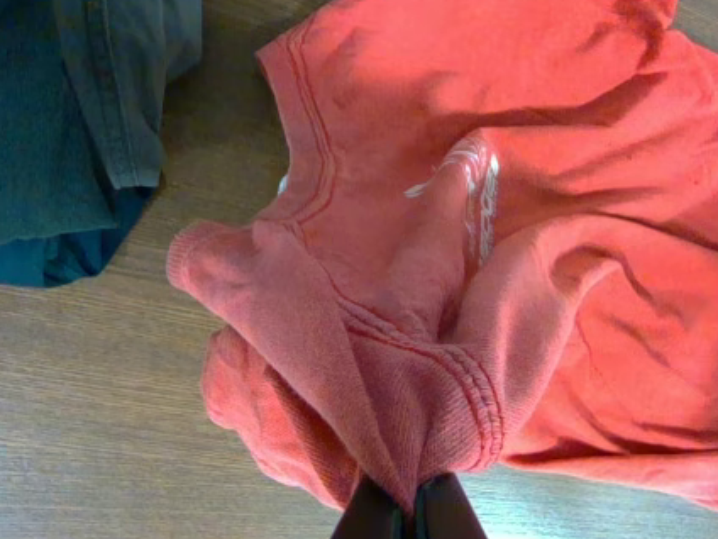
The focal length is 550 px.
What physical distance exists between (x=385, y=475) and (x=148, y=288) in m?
0.293

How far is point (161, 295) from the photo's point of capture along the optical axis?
346mm

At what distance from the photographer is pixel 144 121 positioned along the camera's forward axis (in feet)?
0.923

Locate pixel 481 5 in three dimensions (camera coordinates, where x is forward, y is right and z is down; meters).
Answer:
(0.362, 0.082, -0.176)

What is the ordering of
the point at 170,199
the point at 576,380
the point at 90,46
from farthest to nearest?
the point at 576,380 > the point at 170,199 > the point at 90,46

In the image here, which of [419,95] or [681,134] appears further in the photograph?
[681,134]

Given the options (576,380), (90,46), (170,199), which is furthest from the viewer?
(576,380)

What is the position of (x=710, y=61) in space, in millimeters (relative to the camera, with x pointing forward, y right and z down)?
(396, 269, -159)

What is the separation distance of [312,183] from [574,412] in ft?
0.815

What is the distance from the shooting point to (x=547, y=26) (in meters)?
0.372

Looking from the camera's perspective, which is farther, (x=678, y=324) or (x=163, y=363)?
(x=678, y=324)

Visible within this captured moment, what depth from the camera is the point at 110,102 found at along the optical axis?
0.845 ft

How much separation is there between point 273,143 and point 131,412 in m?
0.187

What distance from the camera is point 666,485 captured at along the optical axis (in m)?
0.404

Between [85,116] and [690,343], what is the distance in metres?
0.419

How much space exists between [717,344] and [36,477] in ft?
1.566

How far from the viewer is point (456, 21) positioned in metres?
0.359

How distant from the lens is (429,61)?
354mm

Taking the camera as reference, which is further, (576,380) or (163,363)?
(576,380)

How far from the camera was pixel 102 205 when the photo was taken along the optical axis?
0.250m

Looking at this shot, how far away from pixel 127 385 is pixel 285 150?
17.3 centimetres

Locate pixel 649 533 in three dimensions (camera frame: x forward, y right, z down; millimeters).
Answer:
(426, 240, 218)

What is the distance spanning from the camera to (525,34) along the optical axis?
36.9 centimetres
